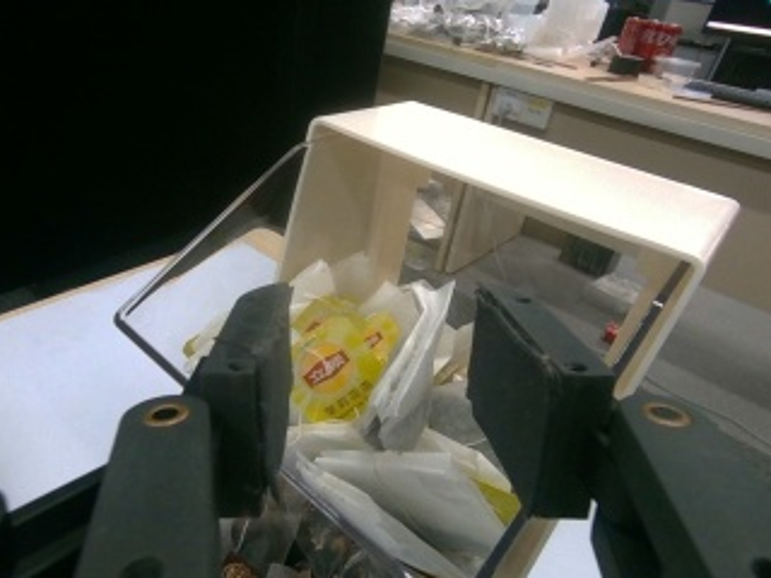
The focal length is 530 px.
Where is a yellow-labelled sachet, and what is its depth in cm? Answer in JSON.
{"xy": [336, 364], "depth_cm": 15.6}
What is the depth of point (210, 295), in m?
0.19
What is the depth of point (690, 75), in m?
1.38
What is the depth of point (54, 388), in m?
0.40
